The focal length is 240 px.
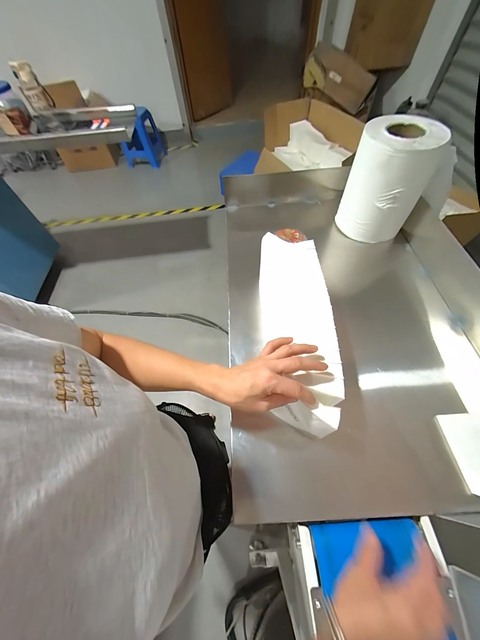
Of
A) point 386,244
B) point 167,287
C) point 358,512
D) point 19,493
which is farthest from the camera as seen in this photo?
point 167,287

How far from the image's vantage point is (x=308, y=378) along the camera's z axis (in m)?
0.357

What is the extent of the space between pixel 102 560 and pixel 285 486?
12.08 inches

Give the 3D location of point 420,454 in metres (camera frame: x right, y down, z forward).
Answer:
(0.317, 0.236, 0.419)

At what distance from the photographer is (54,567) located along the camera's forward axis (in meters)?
0.137

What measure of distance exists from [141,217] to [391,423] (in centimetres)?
259.1

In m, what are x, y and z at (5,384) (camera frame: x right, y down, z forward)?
(-0.160, 0.044, 0.163)

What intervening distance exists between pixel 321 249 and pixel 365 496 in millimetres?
662

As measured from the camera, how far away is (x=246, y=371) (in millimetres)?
327

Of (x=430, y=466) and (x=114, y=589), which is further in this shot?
(x=430, y=466)

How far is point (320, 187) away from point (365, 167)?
0.237 metres

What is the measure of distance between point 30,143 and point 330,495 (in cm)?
166.5

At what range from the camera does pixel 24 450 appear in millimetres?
149

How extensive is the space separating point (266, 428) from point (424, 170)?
0.672 meters

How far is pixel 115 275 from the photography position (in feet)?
6.654

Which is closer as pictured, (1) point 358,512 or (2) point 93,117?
(1) point 358,512

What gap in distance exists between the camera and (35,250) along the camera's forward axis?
1626 mm

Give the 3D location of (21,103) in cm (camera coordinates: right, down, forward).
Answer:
(-94.0, -93.0, 102.4)

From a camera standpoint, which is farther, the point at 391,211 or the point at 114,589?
the point at 391,211

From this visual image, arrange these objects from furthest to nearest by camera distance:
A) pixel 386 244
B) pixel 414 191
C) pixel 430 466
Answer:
1. pixel 386 244
2. pixel 414 191
3. pixel 430 466

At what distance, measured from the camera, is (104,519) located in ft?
0.556

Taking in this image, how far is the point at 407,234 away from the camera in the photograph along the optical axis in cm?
65.3

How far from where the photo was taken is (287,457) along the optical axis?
413mm
